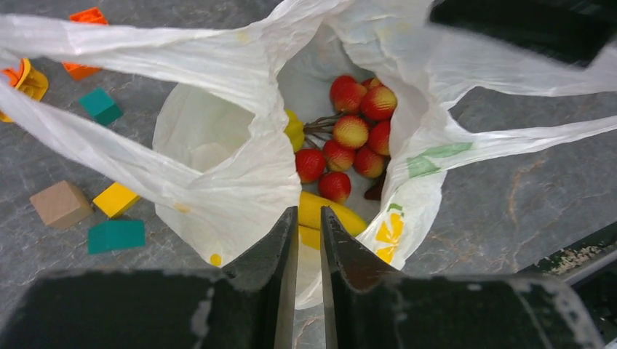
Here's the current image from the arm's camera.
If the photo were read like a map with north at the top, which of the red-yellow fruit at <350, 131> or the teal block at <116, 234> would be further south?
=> The teal block.
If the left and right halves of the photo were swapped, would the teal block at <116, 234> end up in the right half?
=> Yes.
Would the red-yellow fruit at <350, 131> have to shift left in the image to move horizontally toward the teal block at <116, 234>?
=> Yes.
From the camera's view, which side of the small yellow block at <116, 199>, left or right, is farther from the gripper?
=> Left.
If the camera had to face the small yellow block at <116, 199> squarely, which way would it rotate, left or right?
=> Left.
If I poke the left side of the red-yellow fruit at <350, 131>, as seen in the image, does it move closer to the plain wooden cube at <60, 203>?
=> No.
